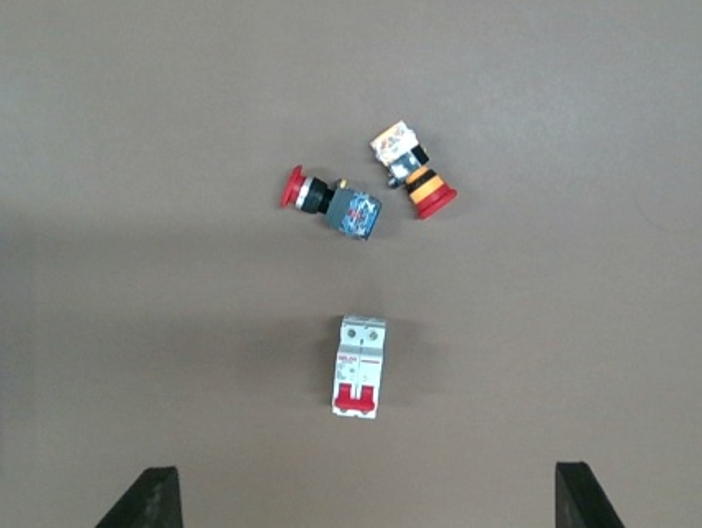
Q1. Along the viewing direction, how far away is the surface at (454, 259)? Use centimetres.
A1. 54.3 centimetres

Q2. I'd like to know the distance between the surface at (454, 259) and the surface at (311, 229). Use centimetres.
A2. 12.5 centimetres

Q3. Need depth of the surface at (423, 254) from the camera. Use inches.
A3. 21.4 inches

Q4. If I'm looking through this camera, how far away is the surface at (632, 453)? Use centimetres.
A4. 55.9 centimetres

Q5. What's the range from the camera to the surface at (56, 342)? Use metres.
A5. 0.577 metres

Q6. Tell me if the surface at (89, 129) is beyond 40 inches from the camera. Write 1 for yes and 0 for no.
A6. 0

